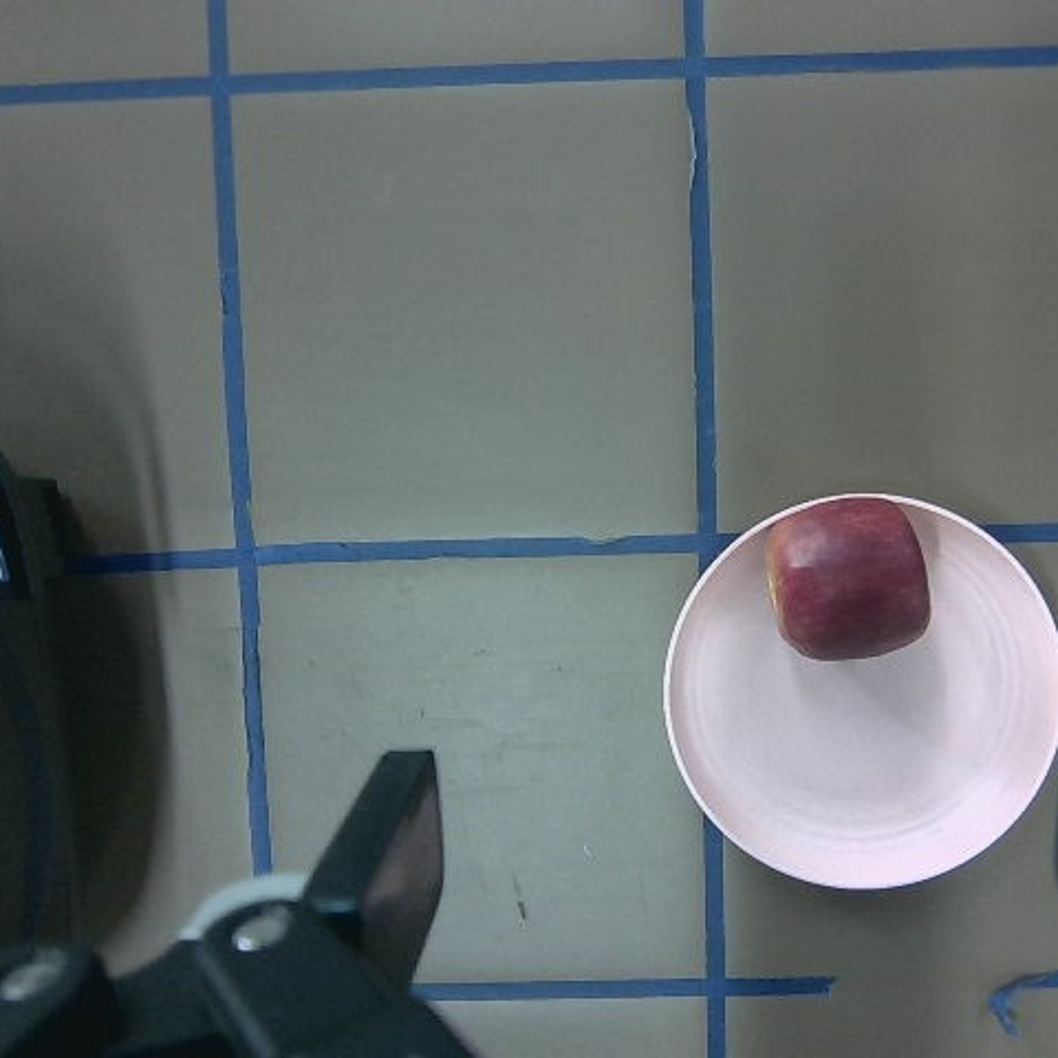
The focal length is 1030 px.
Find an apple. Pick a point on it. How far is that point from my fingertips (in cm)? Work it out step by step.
Where the fingertips would meet: pixel (747, 775), depth ≈ 15.9 cm
Apple: pixel (851, 580), depth ≈ 45.2 cm
Ahead = object depth - fingertip depth = 45.2 - 15.9 = 29.3 cm
Right of the fingertips ≈ 6.7 cm
Down from the fingertips ≈ -1.4 cm
Total distance = √(ahead² + right² + down²) = √(29.3² + 6.7² + (-1.4)²) = 30.1 cm
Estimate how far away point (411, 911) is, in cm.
12.9
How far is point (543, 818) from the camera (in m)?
0.54
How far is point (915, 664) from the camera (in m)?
0.53
